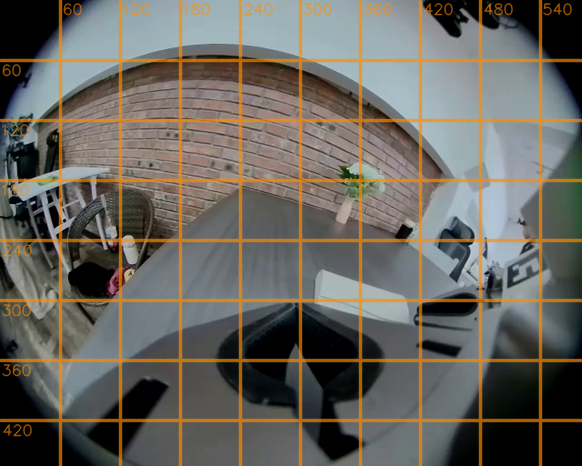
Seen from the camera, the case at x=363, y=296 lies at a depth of one hundred seventy-two millimetres.
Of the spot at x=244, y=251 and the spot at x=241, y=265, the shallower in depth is the spot at x=241, y=265.
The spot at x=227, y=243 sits two hundred thirty-nine millimetres from the camera.
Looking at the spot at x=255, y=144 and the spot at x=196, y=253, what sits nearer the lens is the spot at x=196, y=253.
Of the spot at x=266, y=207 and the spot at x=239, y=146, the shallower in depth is the spot at x=266, y=207.
